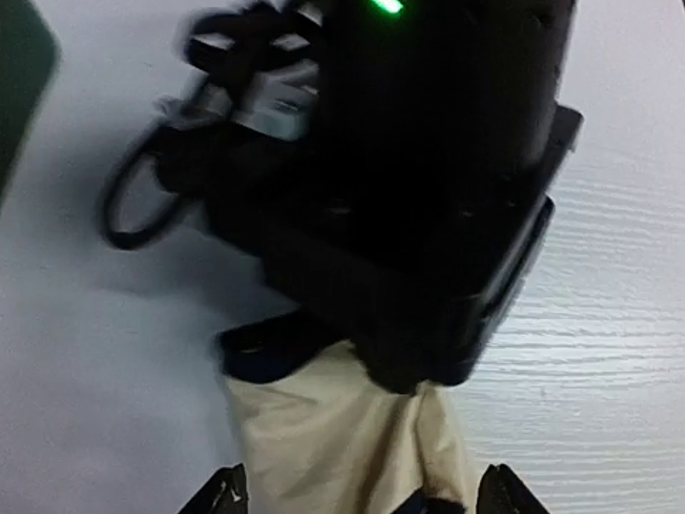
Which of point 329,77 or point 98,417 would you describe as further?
point 98,417

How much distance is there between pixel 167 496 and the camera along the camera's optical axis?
0.182 metres

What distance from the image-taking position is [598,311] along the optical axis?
0.198 m

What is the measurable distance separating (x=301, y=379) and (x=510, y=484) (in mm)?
112

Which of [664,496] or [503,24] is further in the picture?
[664,496]

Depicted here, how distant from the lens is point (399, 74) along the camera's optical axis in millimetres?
91

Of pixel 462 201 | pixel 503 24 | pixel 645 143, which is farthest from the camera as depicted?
pixel 645 143

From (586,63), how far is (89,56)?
10.89 inches

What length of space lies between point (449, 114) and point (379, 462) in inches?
5.41

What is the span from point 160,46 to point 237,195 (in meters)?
0.175

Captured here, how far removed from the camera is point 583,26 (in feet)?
0.765

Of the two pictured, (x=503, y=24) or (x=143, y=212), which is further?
(x=143, y=212)

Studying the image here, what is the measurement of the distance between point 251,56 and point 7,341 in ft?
0.609

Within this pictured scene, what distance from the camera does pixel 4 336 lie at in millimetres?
198

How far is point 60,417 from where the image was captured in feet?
0.622

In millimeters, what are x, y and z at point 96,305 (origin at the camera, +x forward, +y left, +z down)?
(201, 112, 22)

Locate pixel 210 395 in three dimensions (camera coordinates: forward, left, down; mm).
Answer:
(192, 55, 58)

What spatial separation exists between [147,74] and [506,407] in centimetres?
23.6

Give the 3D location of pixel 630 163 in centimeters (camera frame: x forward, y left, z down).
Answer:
(21.4, -14.6, -4.7)

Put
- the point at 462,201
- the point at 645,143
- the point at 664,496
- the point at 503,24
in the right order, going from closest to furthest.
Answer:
the point at 503,24 < the point at 462,201 < the point at 664,496 < the point at 645,143

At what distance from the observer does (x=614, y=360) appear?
0.631 ft

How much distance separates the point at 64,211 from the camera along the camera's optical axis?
8.33 inches

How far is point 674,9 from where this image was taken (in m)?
0.239
